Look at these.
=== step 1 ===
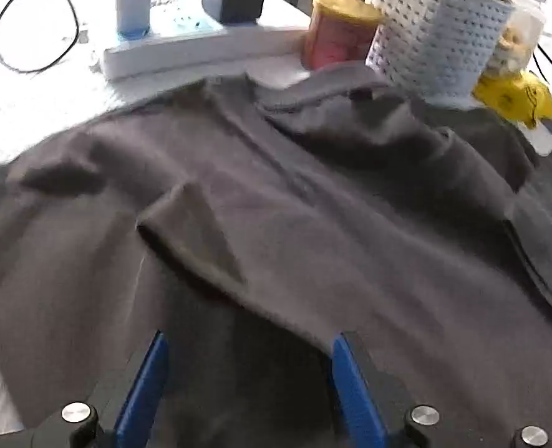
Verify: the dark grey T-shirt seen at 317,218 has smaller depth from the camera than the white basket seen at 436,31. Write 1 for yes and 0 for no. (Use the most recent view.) 1
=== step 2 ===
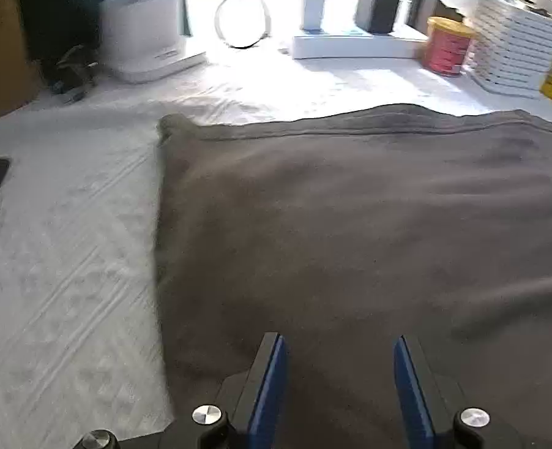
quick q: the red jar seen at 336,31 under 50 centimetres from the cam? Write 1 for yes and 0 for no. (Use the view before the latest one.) 1
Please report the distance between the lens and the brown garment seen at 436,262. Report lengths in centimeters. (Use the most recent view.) About 18.5 centimetres
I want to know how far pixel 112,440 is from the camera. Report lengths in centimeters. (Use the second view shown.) About 6.9 centimetres
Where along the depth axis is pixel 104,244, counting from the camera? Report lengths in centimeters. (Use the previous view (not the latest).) About 15.5 centimetres
